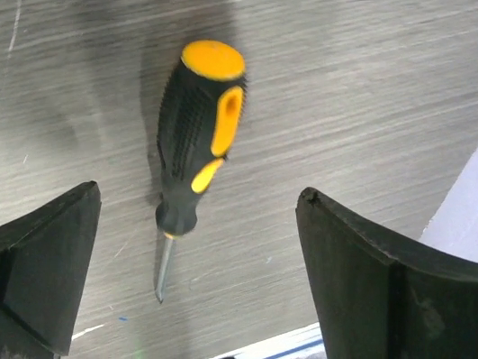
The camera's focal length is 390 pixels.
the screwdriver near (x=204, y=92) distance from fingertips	43 mm.
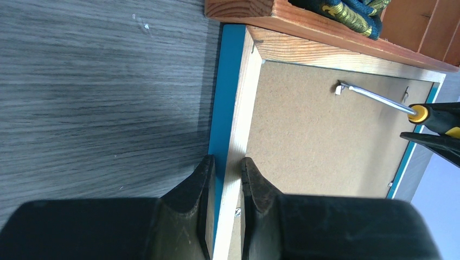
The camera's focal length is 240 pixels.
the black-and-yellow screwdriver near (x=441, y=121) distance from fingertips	231 mm.
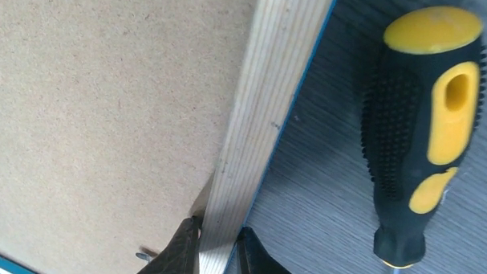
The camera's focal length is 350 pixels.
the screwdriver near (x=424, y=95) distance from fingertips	92 mm.
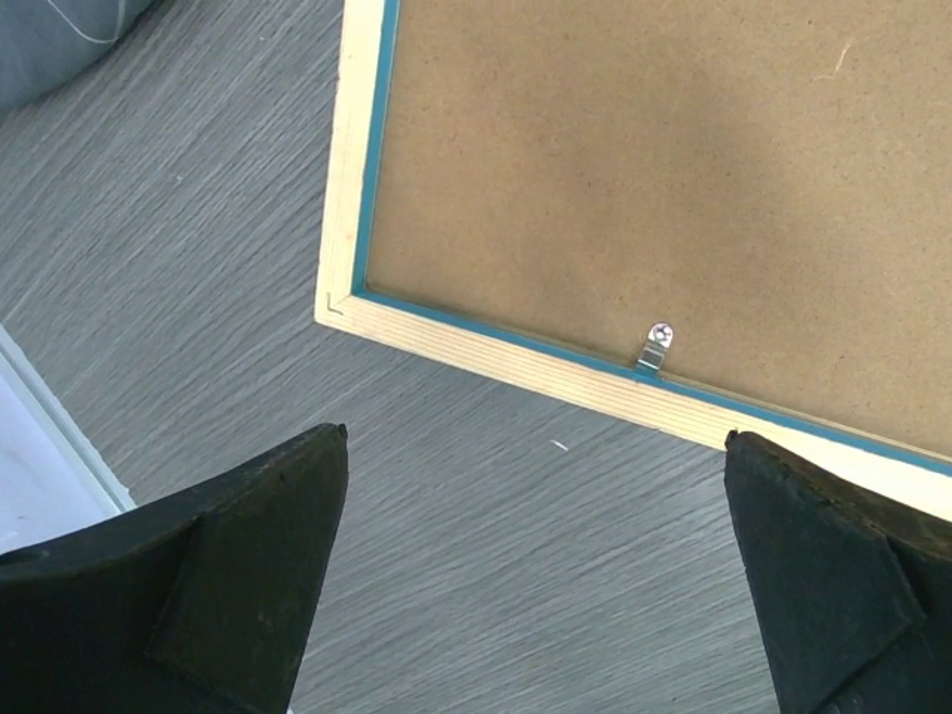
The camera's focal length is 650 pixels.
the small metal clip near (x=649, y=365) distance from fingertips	94 mm.
